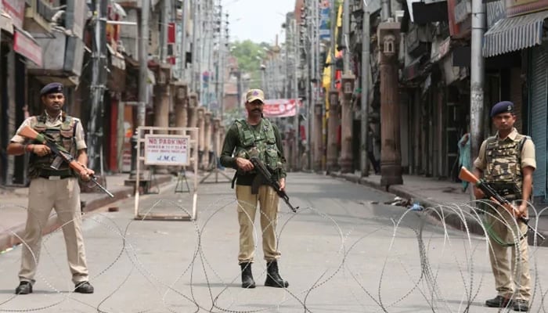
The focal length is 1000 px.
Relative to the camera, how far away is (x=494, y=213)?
852 centimetres

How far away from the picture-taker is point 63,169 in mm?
8945

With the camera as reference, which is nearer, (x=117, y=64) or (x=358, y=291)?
(x=358, y=291)

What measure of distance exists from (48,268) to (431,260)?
4446 millimetres

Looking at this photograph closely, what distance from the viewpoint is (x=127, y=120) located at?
186 ft

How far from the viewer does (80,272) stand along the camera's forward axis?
888 cm

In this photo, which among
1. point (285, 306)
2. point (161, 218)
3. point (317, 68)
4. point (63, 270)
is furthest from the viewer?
point (317, 68)

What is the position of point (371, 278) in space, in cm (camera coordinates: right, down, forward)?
(99, 124, 1017)

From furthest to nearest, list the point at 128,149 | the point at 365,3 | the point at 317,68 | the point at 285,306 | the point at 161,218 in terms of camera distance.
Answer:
the point at 317,68 → the point at 128,149 → the point at 365,3 → the point at 161,218 → the point at 285,306

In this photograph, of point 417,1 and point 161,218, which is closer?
point 161,218

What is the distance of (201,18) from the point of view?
7244 cm

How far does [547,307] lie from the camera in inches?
335

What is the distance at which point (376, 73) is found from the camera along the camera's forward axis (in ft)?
166

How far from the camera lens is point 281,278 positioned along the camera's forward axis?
9.57 m

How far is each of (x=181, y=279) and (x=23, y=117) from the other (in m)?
17.9

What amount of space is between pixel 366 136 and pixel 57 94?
3094 centimetres

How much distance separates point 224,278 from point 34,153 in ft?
8.02

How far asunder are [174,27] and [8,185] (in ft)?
121

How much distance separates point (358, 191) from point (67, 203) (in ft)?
71.5

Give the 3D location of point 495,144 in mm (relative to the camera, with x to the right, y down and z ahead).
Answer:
(1870, -102, 8461)

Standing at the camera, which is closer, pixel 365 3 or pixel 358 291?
pixel 358 291

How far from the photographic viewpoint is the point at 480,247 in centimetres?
1356

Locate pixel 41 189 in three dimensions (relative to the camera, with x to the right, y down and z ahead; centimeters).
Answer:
(-207, 30, 891)
